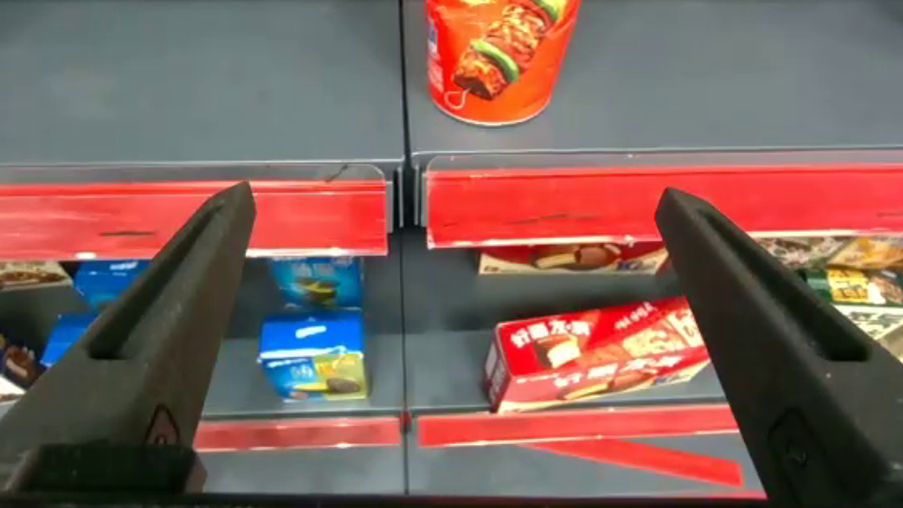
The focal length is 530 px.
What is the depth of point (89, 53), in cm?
30.5
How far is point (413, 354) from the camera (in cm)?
61.4
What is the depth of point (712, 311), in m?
0.101
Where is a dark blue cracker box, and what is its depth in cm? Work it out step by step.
Pixel: (312, 341)
Edges: (259, 359), (361, 353)
Span in pixels = sqrt((361 - 259)^2 + (359 - 353)^2) = 102 px
Real span ≈ 9.5 cm
Depth = focal length * real span / span in pixels = 530 * 9.5 / 102 = 49.4 cm
